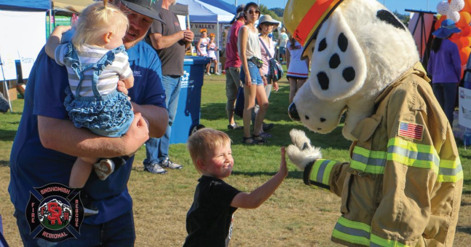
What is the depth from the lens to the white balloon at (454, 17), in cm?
930.5
